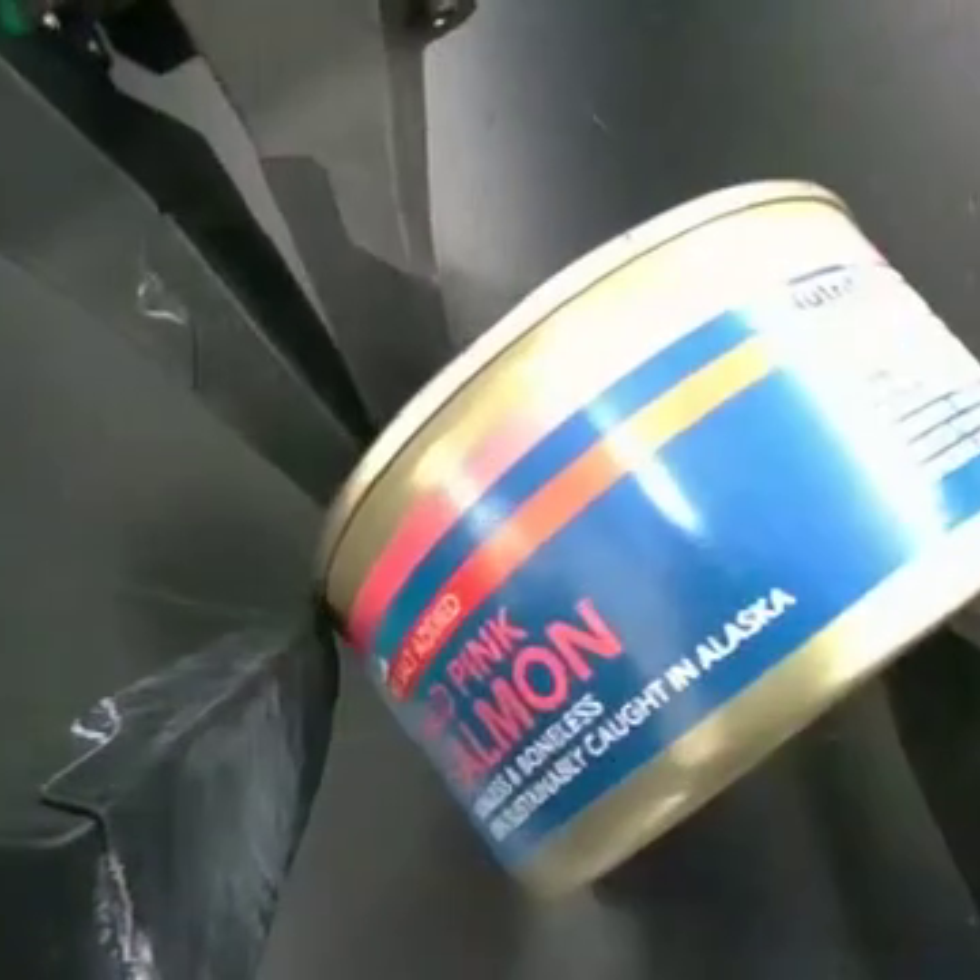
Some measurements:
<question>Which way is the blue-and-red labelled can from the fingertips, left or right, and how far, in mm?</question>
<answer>6 mm right</answer>
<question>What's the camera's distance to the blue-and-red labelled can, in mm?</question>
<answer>83 mm</answer>
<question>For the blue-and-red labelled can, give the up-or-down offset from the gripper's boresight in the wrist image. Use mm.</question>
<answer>28 mm up</answer>
